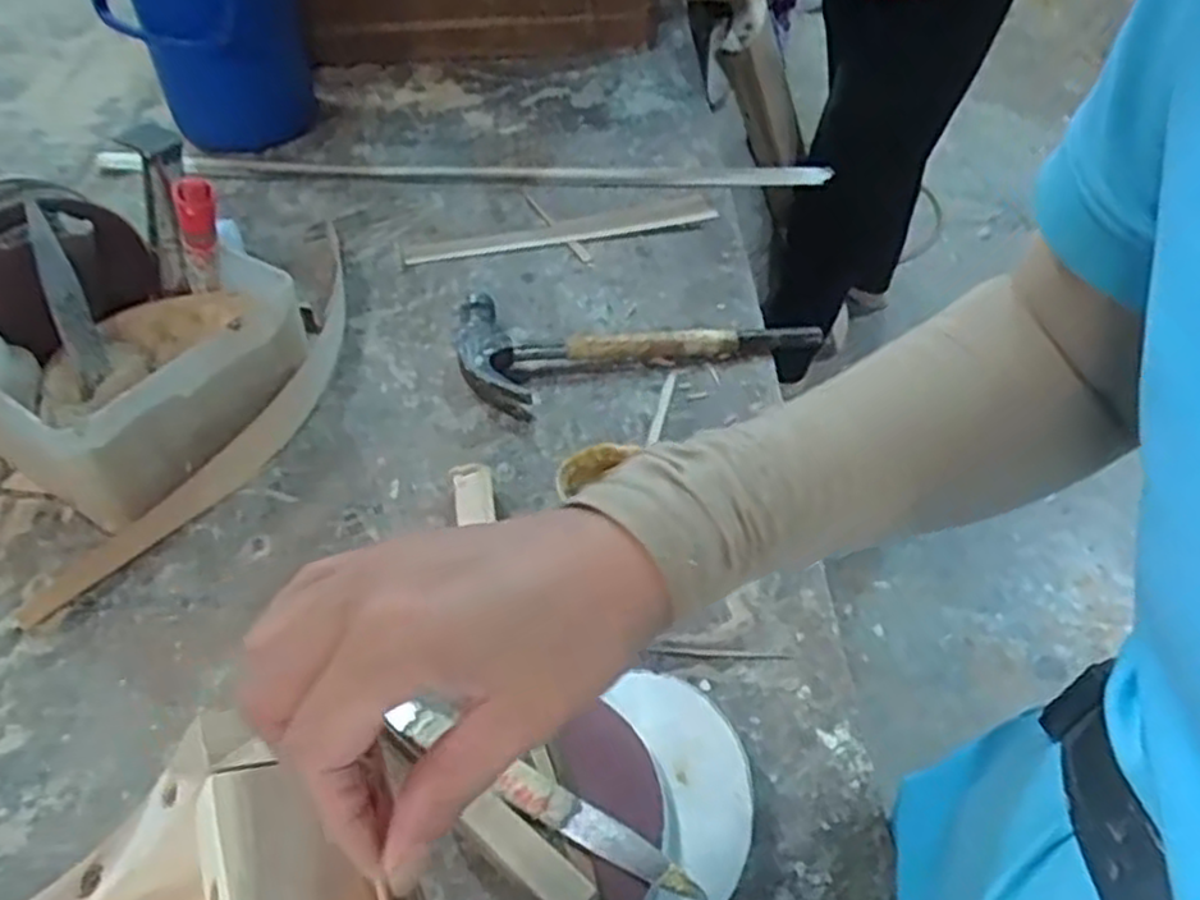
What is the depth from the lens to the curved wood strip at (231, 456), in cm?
55.2
